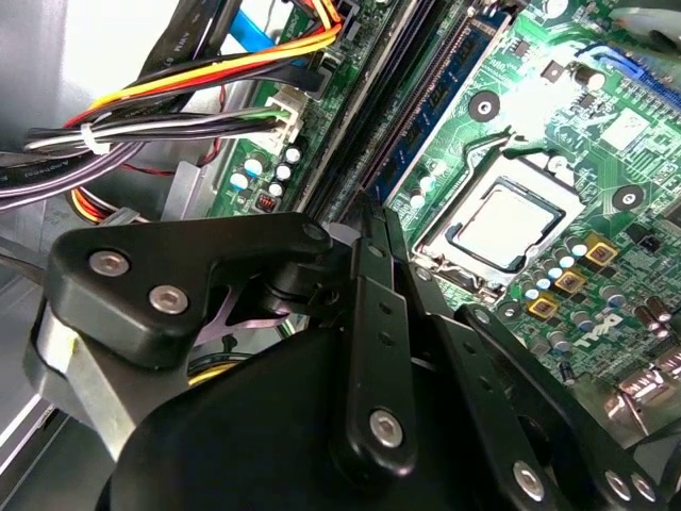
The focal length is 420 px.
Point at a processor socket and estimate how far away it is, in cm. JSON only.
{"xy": [514, 207], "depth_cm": 17.8}
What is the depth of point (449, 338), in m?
0.098
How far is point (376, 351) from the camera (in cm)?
8.1
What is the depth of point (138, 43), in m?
0.179
